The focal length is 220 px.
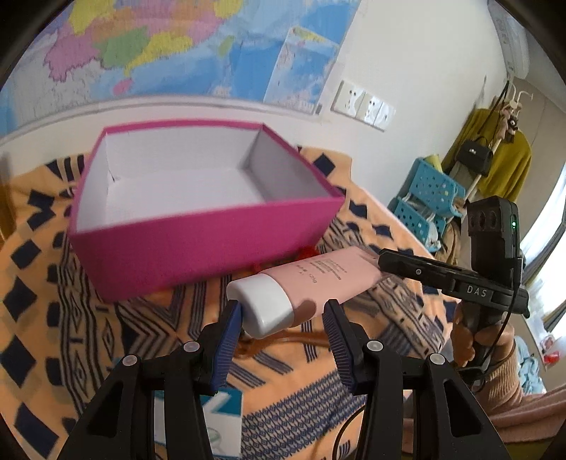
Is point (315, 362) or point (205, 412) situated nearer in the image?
point (205, 412)

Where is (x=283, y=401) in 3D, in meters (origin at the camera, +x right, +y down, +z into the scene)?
(0.000, 0.145, 0.170)

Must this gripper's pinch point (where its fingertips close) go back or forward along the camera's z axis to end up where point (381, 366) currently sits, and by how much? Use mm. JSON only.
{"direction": "back", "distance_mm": 66}

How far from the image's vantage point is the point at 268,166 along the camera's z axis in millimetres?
377

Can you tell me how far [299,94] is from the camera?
0.381 m

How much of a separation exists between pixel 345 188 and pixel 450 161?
0.934 m

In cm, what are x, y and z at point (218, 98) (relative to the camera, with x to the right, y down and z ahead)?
(-12.0, -27.6, 31.7)

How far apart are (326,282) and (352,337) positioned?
0.065m

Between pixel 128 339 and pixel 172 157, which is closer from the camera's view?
pixel 128 339

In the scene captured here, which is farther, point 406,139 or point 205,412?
point 406,139

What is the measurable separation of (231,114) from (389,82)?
0.454 metres

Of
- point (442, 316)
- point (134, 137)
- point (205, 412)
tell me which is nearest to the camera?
point (205, 412)

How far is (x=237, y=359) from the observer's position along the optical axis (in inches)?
7.43

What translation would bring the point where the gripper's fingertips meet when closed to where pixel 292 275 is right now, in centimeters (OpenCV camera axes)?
(0.5, -1.7, 1.0)

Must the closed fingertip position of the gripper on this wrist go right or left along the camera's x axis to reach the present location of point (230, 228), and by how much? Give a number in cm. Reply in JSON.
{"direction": "left", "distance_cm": 4.8}

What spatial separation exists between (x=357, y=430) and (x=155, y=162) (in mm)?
475

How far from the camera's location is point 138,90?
22.7 centimetres

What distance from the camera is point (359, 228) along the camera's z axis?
416 mm

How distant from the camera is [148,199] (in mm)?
287

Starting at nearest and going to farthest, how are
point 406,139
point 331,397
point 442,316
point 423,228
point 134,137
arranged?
1. point 331,397
2. point 134,137
3. point 442,316
4. point 406,139
5. point 423,228

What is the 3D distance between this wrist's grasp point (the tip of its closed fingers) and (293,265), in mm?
32

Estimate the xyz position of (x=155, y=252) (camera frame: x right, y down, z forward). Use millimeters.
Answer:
(-110, 3, 163)

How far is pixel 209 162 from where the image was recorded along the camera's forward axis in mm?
372

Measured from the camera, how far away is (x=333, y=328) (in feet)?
0.328

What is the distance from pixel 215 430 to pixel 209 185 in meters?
0.355

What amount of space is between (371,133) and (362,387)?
0.672m

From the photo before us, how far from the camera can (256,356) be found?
0.196 m
